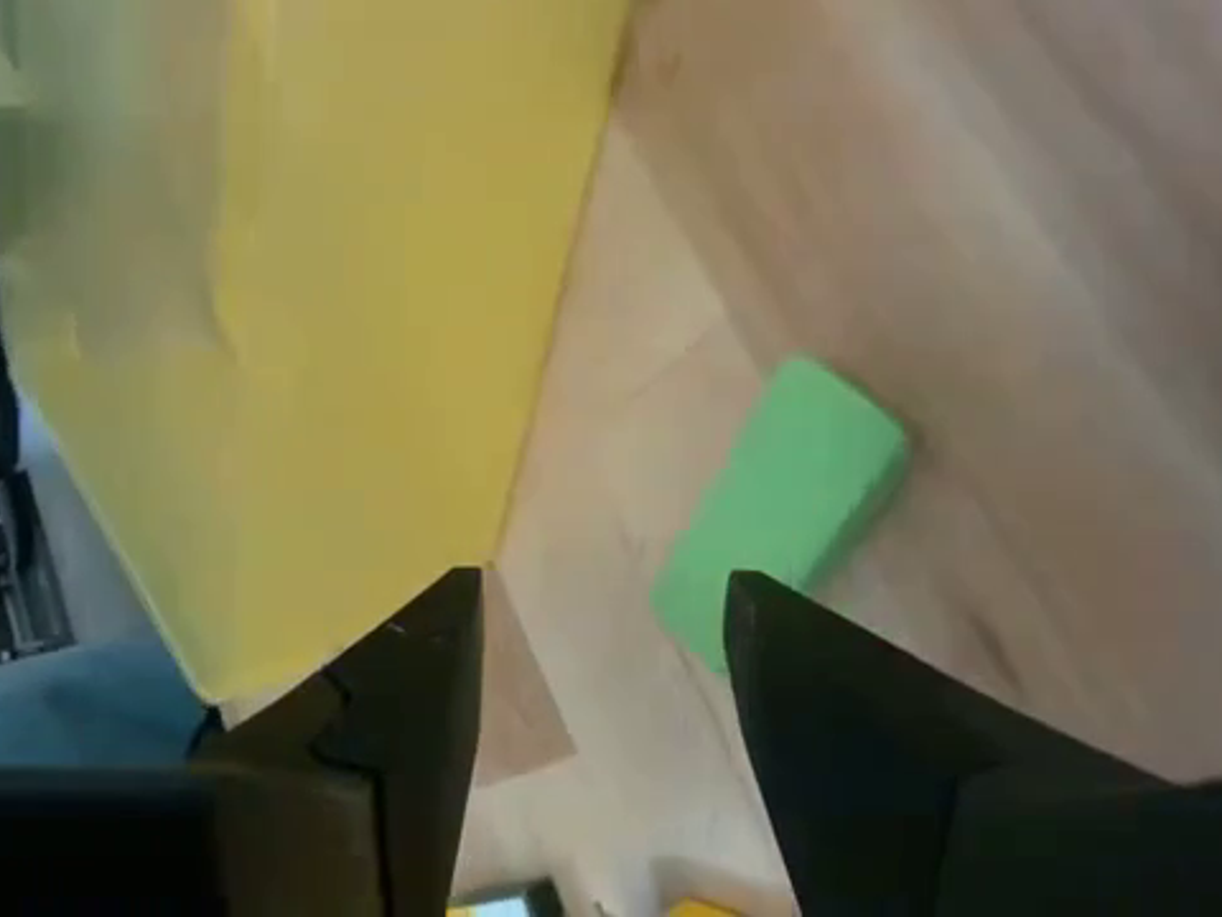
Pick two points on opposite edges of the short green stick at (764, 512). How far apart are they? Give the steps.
Actual size ≈ 2.2 cm
Edge pixels: (718, 475), (829, 564)
Apparent size = √((829 − 718)² + (564 − 475)²) = 142 px
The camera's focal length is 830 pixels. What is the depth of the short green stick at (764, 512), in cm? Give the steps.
Depth = focal length × actual size ÷ apparent size = 830 × 2.2 ÷ 142 = 12.9 cm
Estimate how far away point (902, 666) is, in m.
0.077
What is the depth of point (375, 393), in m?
0.152
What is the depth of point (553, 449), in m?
0.177
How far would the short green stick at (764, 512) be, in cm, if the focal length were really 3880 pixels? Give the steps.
Depth = focal length × actual size ÷ apparent size = 3880 × 2.2 ÷ 142 = 60.1 cm
